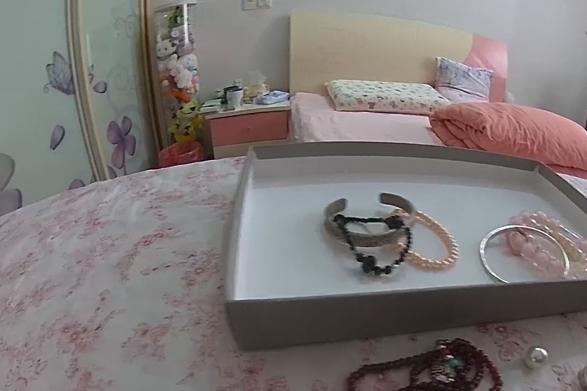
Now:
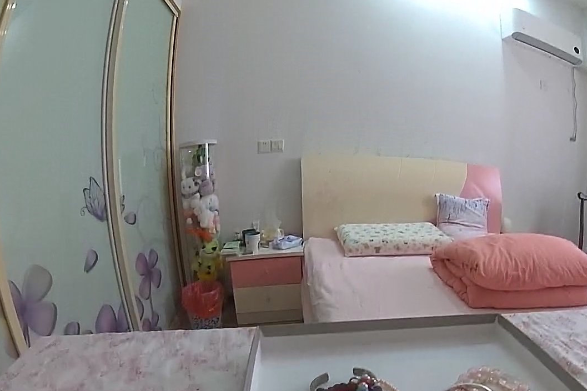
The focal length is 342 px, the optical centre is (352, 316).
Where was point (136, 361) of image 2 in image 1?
[95, 212]
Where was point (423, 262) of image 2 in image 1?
[421, 121]
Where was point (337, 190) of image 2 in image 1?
[329, 46]
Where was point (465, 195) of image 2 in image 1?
[468, 63]
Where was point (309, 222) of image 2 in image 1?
[296, 79]
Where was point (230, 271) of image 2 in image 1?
[210, 130]
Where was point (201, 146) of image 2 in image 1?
[178, 8]
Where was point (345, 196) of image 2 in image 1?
[338, 52]
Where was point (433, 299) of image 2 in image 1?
hidden
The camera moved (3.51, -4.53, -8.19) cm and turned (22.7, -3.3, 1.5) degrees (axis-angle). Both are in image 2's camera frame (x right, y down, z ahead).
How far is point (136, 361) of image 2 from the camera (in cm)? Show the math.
Match in image 1: (95, 212)
Lens distortion: too large to triangulate
Depth ≈ 37.6 cm
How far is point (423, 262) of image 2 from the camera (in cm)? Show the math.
Match in image 1: (421, 121)
Lens distortion: too large to triangulate
Depth ≈ 179.4 cm
